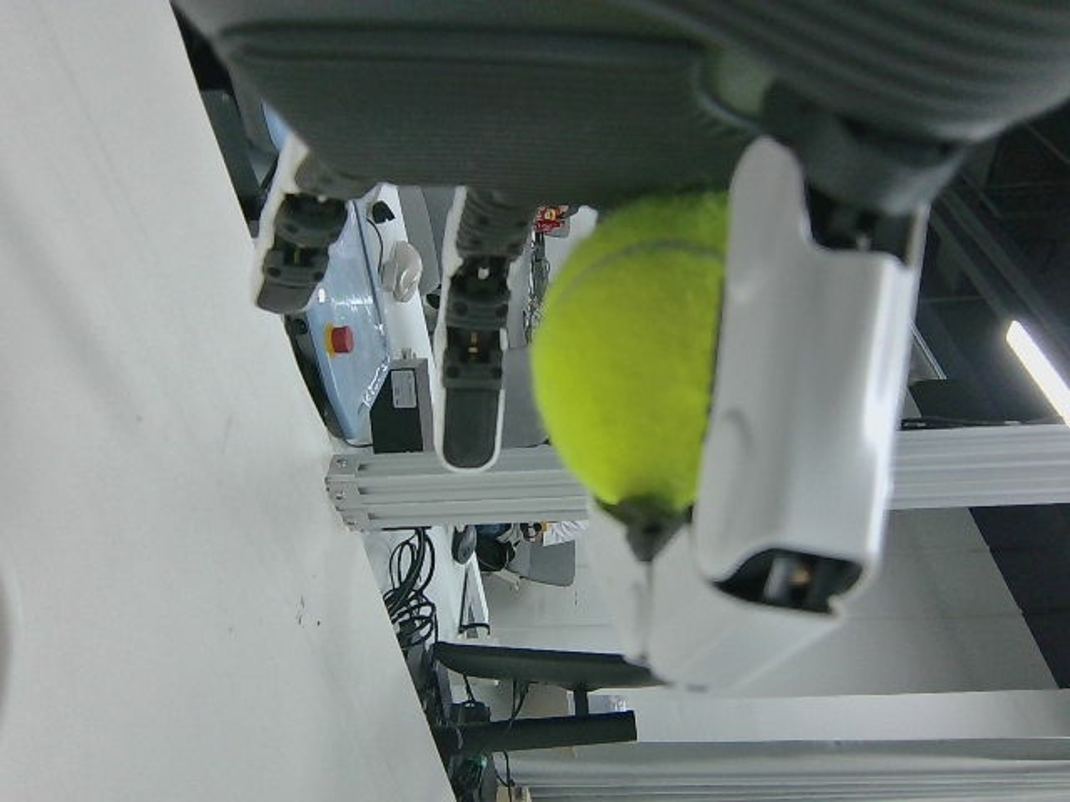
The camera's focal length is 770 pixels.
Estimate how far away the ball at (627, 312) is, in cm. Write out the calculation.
Real span ≈ 4.5 cm
Endpoints: (607, 503), (640, 201)
Span in the image = √((640 - 607)² + (503 - 201)²) = 304 px
Depth = focal length × real span / span in the image = 770 × 4.5 / 304 = 11.4 cm
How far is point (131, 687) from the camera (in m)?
0.372
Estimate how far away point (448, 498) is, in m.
0.645
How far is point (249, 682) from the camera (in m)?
0.492
